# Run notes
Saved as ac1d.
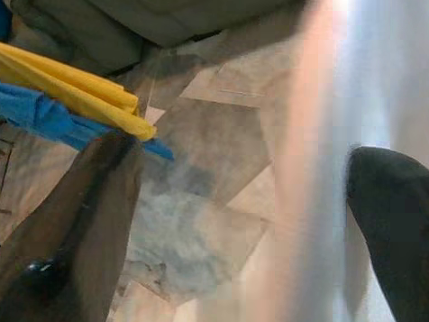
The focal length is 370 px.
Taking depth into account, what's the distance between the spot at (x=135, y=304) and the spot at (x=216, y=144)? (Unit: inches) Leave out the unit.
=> 21.0
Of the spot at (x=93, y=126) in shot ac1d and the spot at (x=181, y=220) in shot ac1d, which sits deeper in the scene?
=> spot at (x=181, y=220) in shot ac1d
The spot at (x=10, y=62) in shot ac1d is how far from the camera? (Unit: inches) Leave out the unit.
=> 27.8
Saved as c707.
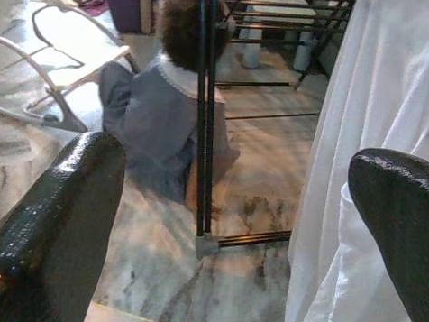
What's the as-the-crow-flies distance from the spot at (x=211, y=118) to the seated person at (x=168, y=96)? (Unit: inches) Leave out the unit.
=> 6.7
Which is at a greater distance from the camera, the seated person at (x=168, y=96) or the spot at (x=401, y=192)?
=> seated person at (x=168, y=96)
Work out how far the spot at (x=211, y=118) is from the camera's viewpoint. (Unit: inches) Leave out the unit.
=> 31.8
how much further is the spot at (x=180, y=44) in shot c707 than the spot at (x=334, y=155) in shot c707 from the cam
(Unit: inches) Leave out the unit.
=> 11.6
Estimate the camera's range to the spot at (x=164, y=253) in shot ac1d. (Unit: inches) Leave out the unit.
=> 43.5
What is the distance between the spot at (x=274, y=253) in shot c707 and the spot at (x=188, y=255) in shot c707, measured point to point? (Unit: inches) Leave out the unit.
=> 9.0
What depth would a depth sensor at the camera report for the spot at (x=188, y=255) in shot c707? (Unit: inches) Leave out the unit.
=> 37.3
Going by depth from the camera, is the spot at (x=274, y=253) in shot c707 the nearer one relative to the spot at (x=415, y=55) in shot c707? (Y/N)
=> N
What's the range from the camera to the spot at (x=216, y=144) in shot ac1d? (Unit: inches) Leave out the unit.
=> 44.2
